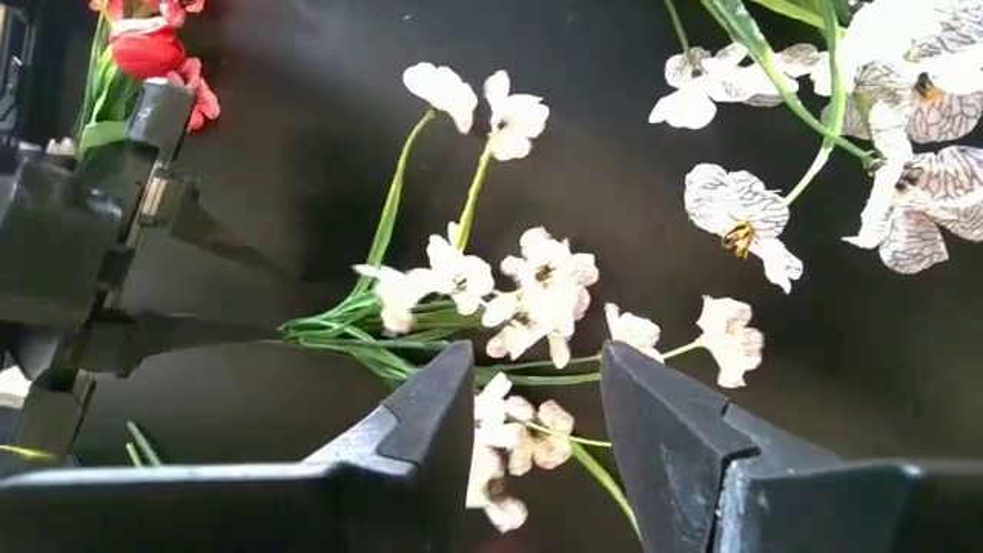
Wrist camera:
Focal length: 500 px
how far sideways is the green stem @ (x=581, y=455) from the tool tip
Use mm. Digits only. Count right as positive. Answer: 23
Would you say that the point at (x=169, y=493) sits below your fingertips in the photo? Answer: yes
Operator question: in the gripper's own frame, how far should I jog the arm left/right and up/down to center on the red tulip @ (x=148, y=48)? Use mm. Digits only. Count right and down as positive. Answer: (-237, -81)
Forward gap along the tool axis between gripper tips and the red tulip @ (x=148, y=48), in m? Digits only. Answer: 0.249
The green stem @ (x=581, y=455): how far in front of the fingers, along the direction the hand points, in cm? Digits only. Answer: 7.6
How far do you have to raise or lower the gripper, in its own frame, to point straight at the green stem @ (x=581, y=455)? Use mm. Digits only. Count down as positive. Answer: 90
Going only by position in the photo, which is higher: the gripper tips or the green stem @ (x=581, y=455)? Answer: the gripper tips
